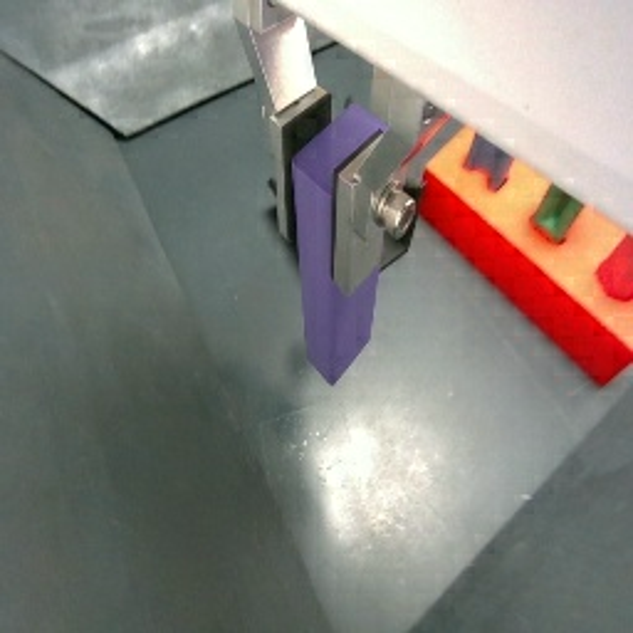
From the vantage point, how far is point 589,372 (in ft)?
1.196

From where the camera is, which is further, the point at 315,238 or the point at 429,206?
the point at 429,206

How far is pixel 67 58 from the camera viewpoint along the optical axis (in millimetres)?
450

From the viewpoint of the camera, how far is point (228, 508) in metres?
0.274

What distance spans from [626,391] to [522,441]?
0.359 ft

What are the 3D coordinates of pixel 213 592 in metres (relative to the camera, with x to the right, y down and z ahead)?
(-0.058, 0.126, 0.232)

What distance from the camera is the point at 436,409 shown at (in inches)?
13.84

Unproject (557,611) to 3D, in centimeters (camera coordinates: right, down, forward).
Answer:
(15.8, 14.1, 24.3)

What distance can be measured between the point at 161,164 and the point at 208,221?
0.096 metres

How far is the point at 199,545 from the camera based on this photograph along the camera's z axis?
0.243m

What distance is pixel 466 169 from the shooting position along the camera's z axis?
0.405 m

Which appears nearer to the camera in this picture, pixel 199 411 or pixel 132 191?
pixel 199 411

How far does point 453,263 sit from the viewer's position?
1.374 feet

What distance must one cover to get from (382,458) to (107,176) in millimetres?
362

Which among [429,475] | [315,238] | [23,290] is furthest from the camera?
[429,475]

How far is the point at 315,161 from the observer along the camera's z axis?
126 mm

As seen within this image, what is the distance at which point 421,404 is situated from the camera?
354 millimetres

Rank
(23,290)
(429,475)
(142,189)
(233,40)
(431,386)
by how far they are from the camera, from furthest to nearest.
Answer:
(233,40) > (142,189) > (431,386) > (429,475) > (23,290)

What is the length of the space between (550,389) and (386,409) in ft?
0.516

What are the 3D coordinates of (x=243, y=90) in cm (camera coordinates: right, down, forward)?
(-9.1, -23.5, 53.2)

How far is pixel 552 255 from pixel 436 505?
0.681ft

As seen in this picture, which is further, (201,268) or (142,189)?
(142,189)

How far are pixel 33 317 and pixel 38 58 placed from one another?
12.29 inches
